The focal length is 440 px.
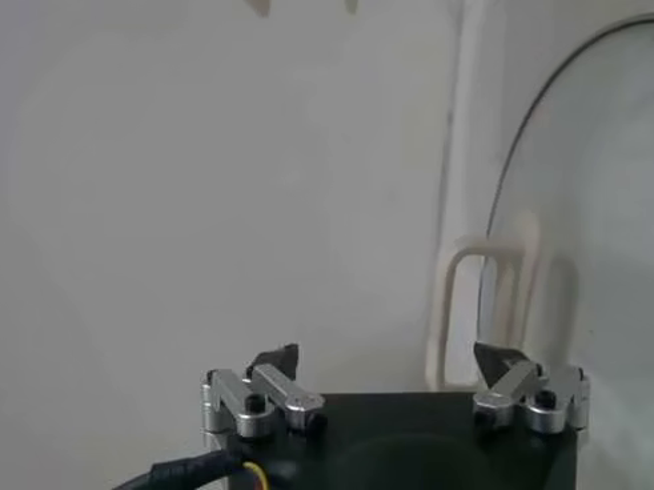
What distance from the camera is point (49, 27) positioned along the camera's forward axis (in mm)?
604

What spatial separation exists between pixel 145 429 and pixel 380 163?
0.566 m

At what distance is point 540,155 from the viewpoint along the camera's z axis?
30.4 cm

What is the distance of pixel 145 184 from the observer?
645mm

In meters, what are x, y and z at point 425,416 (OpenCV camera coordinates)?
(0.037, 0.064, 0.160)

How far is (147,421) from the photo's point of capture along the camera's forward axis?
72.5 centimetres

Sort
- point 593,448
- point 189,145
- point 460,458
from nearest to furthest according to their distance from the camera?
point 460,458, point 593,448, point 189,145

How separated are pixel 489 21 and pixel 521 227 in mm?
258

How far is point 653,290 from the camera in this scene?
7.25 inches

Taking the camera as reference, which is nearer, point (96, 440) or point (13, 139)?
point (13, 139)

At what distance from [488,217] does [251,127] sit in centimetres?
35.7

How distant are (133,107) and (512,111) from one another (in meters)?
0.498

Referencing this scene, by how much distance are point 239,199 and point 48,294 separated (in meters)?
0.328

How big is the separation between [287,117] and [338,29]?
13.3 centimetres

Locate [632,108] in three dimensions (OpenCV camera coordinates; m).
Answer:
(0.151, -0.067, 0.206)

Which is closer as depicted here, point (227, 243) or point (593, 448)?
point (593, 448)

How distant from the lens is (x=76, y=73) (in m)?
0.614

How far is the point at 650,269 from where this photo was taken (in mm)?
187

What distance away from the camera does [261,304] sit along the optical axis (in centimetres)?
67.2

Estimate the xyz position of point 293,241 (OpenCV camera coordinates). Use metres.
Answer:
(-0.047, -0.005, 0.649)

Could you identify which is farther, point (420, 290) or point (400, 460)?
point (420, 290)

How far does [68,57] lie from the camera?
61.0 cm

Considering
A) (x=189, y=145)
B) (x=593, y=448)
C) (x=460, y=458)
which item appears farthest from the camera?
(x=189, y=145)
